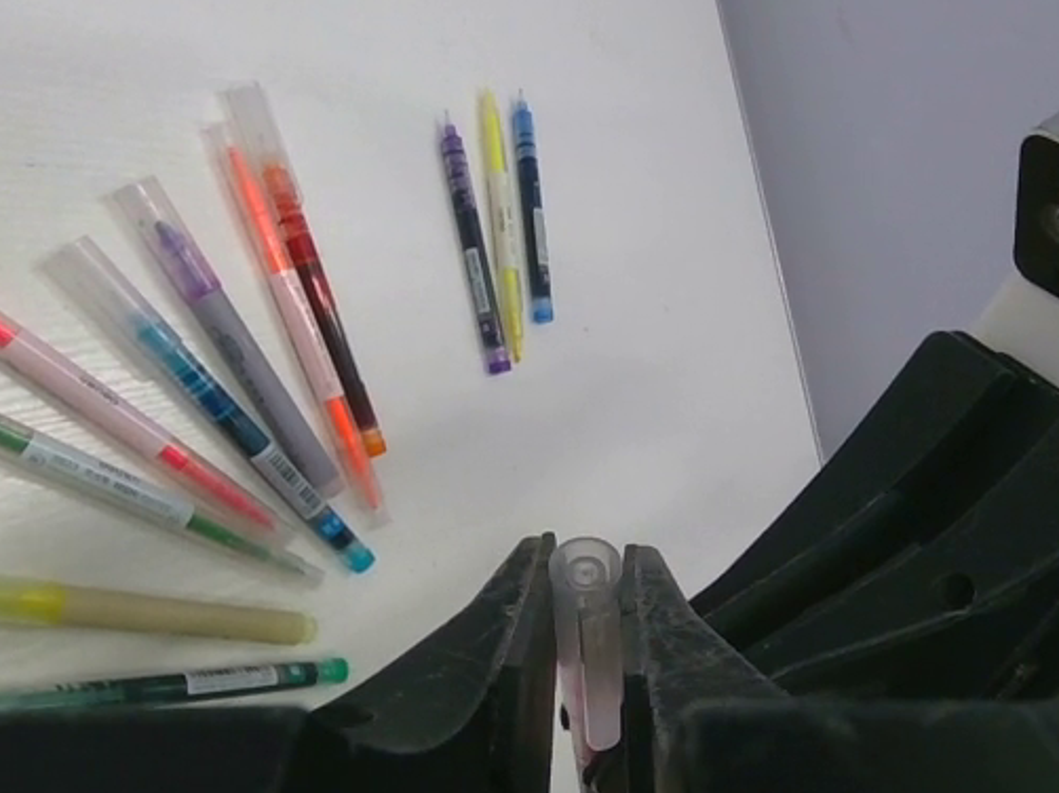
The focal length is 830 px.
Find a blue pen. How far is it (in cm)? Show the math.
Position in the image: (76, 266)
Edge pixels: (63, 249), (371, 558)
Size in pixels = √((371 − 63)² + (558 − 249)²) = 436 px
Physical size ≈ 13.8 cm
Depth = focal length × physical size ÷ size in pixels = 830 × 13.8 ÷ 436 = 26.3 cm
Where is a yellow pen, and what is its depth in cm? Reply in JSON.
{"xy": [498, 176], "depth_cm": 39.9}
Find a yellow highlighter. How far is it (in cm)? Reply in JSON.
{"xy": [24, 602], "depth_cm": 21.4}
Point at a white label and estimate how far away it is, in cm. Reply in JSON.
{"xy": [85, 471], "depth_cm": 23.0}
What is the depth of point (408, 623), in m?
0.326
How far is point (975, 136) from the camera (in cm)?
63.9
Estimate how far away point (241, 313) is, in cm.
28.4
